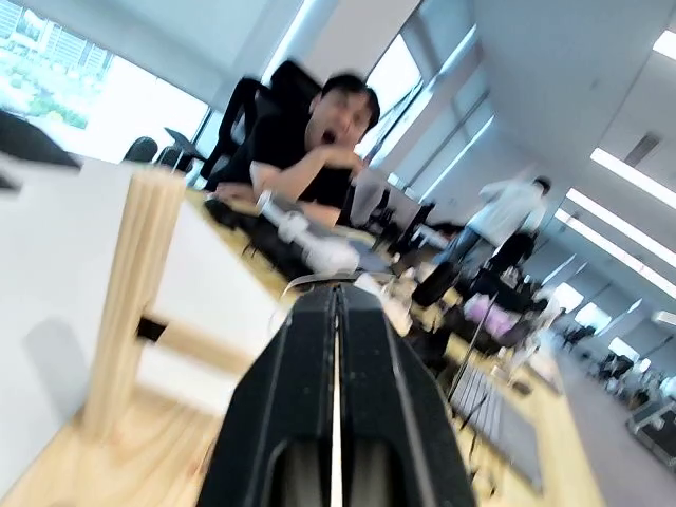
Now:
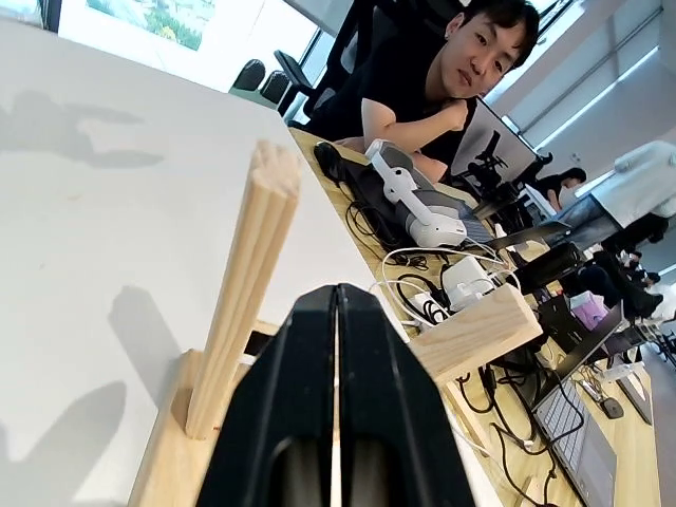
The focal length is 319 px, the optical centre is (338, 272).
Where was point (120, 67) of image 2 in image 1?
out of view
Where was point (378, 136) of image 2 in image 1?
[267, 190]
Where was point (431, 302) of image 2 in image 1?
hidden
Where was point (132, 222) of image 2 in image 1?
out of view
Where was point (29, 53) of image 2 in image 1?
out of view
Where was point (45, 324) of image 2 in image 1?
out of view
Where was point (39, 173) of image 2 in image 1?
out of view
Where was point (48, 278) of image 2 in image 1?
out of view
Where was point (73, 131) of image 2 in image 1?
out of view
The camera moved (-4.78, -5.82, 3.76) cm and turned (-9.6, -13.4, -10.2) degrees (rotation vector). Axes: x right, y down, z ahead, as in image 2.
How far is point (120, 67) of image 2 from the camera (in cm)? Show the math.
In image 1: out of view, so can't triangulate
Depth: about 45.6 cm
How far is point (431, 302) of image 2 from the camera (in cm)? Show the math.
In image 1: hidden, so can't triangulate
Depth: about 55.1 cm
